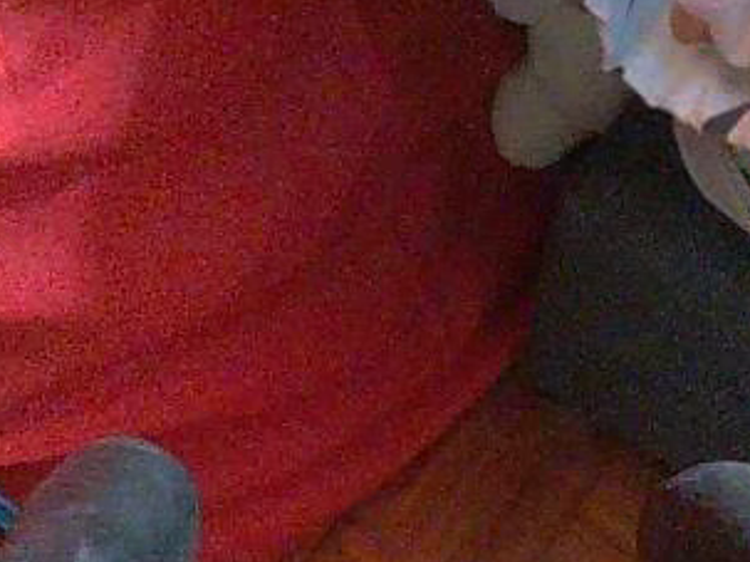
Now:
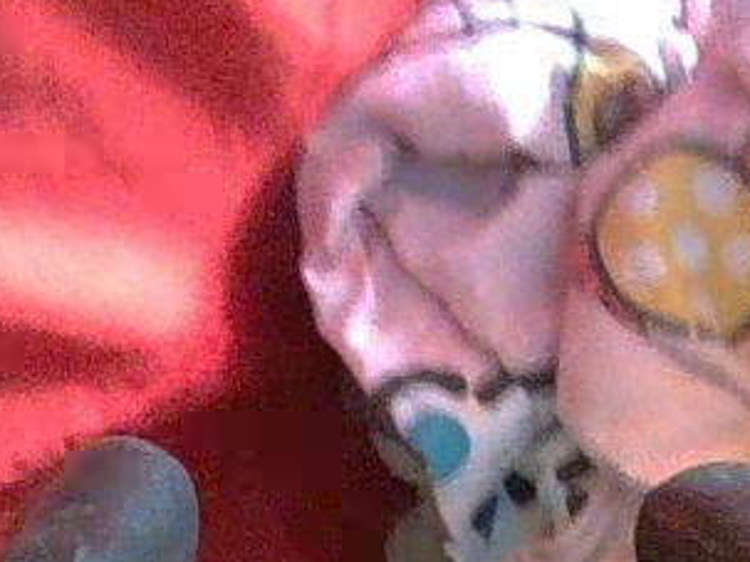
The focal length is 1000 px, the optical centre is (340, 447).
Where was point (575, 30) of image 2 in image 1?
out of view
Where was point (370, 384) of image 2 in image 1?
out of view
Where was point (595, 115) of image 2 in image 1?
out of view
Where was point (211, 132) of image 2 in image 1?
out of view
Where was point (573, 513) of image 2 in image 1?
out of view
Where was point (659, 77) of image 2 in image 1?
out of view
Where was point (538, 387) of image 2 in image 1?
out of view
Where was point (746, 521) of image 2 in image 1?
on the gripper
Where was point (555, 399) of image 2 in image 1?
out of view
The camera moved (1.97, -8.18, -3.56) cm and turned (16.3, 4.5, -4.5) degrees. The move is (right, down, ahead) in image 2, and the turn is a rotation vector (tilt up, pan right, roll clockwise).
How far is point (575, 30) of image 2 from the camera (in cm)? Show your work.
In image 1: out of view, so can't triangulate
Depth by eye ≈ 35.9 cm
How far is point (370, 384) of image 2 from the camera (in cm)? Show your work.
In image 1: out of view, so can't triangulate
Depth by eye ≈ 35.4 cm
